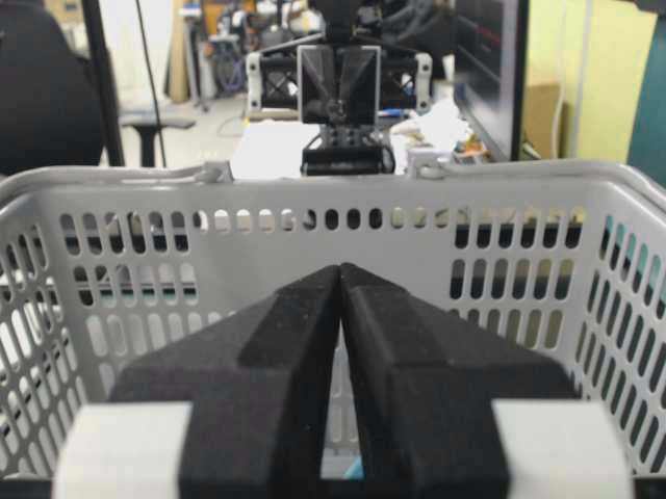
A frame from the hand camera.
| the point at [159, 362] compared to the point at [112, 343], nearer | the point at [159, 362] |
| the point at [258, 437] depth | 7.8 cm |
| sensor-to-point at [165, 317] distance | 47.2 cm |
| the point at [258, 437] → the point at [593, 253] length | 41.2 cm |
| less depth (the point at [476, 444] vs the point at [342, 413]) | the point at [476, 444] |
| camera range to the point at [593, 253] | 44.6 cm |
